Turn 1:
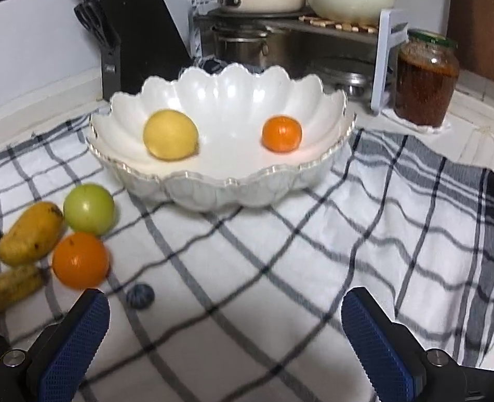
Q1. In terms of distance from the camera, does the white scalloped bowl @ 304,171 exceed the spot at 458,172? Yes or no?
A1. no

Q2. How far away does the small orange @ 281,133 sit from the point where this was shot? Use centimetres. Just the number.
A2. 34.4

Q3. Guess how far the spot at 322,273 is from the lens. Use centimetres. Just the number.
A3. 23.9

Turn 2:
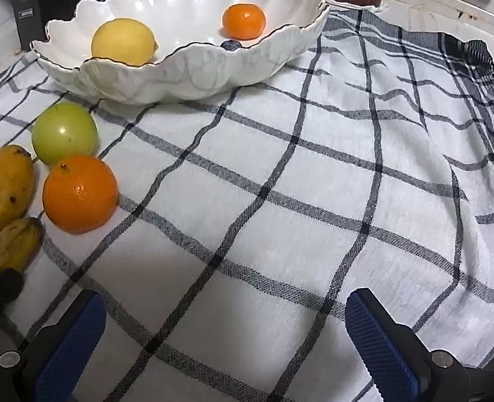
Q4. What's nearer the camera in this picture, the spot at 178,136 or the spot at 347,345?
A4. spot at 347,345

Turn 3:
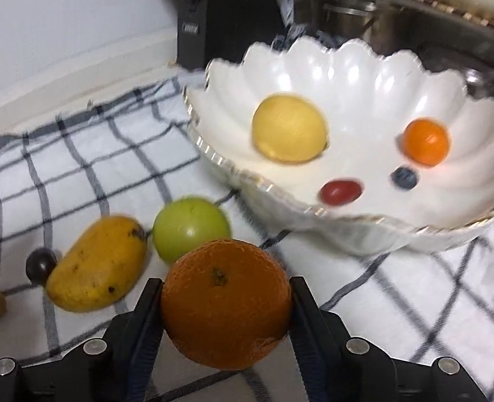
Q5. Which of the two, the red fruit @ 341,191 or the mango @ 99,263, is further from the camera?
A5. red fruit

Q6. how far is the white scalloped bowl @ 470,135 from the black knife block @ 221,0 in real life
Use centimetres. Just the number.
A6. 33.8

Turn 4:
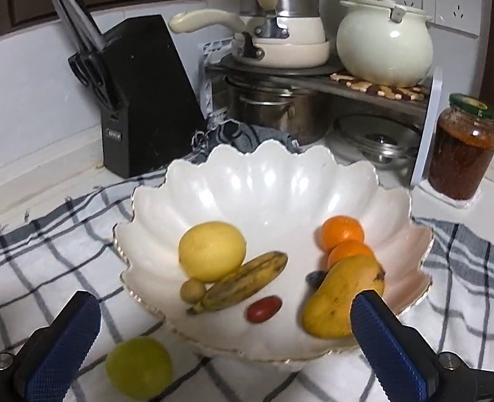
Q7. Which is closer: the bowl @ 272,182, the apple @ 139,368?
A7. apple

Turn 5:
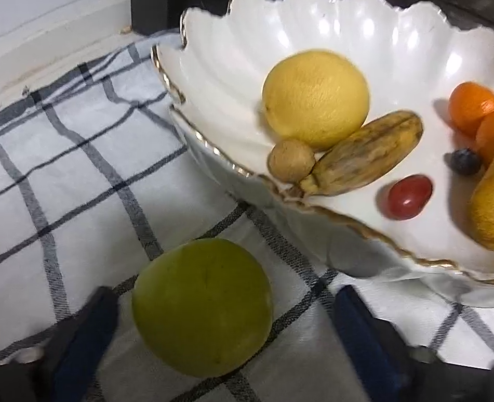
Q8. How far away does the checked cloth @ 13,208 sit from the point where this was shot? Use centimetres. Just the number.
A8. 16.7

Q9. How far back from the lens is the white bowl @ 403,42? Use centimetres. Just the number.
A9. 23.9

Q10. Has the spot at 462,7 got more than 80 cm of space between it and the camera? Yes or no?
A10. no

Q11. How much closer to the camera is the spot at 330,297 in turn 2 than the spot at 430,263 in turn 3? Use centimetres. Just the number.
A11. 4.8

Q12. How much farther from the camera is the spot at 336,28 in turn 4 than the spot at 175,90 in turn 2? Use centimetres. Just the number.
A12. 34.6

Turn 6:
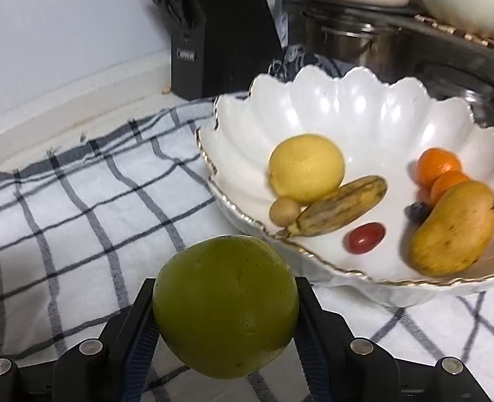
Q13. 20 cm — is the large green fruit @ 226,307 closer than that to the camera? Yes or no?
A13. yes

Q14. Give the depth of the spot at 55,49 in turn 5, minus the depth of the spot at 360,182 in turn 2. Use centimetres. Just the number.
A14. 11.1

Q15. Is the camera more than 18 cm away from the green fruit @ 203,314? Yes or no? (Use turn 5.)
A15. no

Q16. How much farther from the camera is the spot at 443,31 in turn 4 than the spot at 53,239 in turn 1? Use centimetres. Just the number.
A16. 17.6

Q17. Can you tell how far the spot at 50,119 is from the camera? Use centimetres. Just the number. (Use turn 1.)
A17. 49.9

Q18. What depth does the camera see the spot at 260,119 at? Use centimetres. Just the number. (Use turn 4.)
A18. 51.8

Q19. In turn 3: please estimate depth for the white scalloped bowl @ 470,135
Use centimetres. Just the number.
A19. 25.0

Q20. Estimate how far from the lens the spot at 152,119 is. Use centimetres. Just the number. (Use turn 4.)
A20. 43.2

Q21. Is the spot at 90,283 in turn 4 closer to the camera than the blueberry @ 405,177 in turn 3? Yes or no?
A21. no

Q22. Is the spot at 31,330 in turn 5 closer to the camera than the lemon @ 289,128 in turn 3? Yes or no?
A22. yes

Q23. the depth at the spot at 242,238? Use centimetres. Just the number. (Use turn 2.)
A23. 17.1

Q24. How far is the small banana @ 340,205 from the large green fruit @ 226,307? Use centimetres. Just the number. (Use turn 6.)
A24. 15.4

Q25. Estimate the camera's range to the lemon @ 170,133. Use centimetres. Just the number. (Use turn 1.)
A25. 32.4

